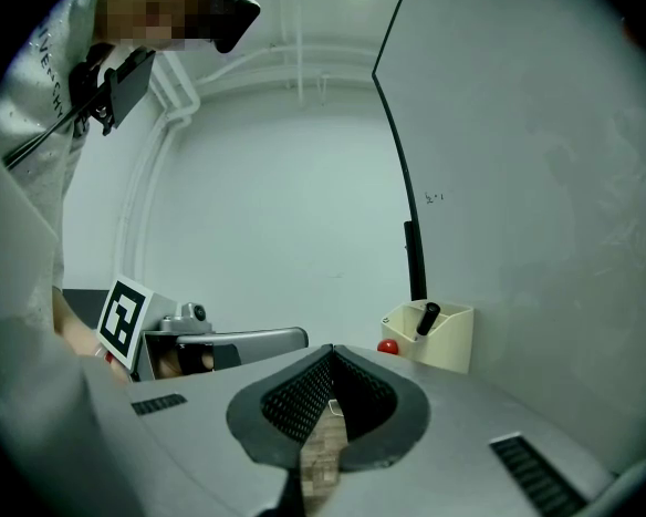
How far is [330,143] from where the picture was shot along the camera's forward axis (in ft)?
5.414

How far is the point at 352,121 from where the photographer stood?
171.1 centimetres

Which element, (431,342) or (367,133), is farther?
(367,133)

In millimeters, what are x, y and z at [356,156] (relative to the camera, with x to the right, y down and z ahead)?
(360, -1114, 1640)

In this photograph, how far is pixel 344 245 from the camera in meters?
1.514

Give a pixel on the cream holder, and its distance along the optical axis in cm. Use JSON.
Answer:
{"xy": [451, 339], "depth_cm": 17.3}

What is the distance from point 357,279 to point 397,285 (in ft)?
1.302

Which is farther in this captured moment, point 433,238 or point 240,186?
point 240,186

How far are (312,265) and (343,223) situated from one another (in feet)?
1.601

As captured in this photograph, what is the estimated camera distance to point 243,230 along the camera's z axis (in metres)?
1.501

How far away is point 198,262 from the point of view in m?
1.453

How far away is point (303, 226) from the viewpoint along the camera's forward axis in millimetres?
1522

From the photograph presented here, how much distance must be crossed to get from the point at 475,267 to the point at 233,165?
210.8 cm

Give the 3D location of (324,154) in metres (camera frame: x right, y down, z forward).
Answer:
(0.010, -1.117, 1.628)

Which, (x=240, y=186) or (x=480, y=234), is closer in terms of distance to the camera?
(x=480, y=234)

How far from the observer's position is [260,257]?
1.476 m

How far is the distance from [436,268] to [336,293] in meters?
1.228

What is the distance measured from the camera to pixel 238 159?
62.77 inches
